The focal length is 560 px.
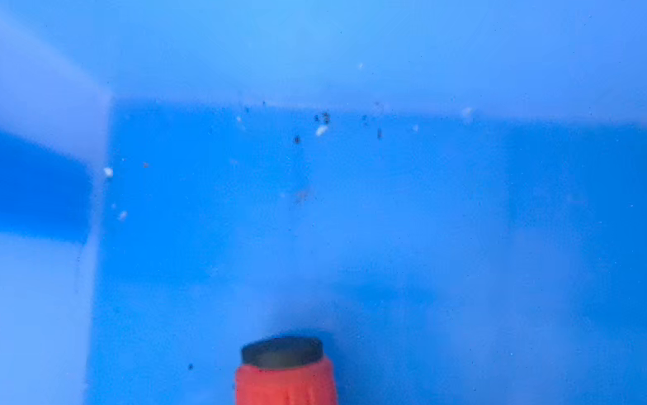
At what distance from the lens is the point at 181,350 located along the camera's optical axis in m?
0.113

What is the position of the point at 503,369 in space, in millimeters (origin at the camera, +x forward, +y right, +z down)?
(106, 35, 31)

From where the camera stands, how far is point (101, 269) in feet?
0.381

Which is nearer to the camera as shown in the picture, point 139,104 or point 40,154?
point 40,154

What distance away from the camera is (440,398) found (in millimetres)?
106

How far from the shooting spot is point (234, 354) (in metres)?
0.112

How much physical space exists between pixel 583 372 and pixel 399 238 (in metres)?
0.042

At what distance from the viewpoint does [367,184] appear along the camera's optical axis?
113mm

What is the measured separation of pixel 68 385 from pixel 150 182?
42 mm

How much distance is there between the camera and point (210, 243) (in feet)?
0.377

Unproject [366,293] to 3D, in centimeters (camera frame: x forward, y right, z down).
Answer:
(11.0, 0.9, 1.8)

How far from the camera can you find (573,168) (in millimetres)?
108

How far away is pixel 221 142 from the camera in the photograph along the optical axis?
117 mm

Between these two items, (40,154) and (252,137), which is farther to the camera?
(252,137)

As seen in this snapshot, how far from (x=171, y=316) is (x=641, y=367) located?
9.3 cm

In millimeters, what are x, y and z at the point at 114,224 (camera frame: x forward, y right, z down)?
(117, -45, 5)

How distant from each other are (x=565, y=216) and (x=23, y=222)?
0.098m

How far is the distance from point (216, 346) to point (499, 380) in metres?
0.057

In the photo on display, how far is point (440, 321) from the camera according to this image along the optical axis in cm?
10.8

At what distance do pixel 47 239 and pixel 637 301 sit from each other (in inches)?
4.34
